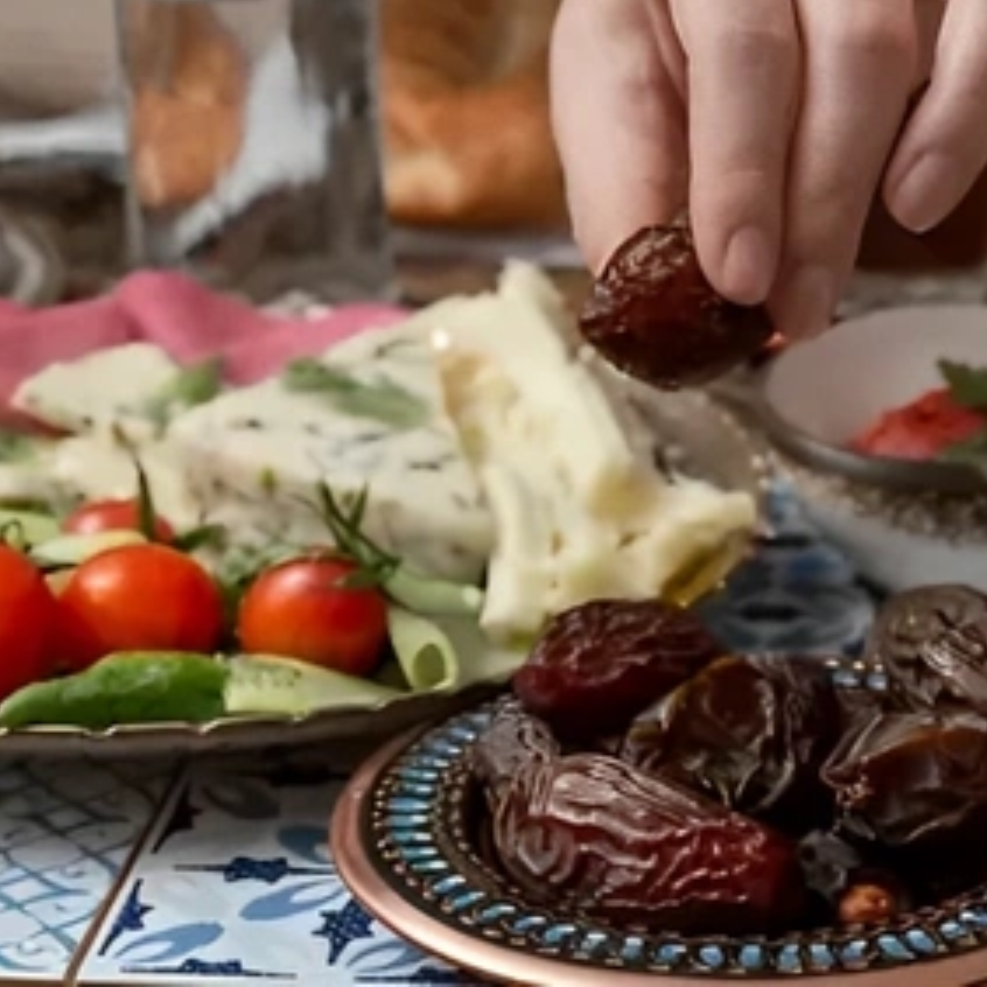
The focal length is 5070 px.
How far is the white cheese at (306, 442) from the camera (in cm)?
99.6
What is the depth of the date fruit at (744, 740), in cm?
87.5
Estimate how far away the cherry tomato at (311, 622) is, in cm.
95.1
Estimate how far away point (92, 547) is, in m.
0.985
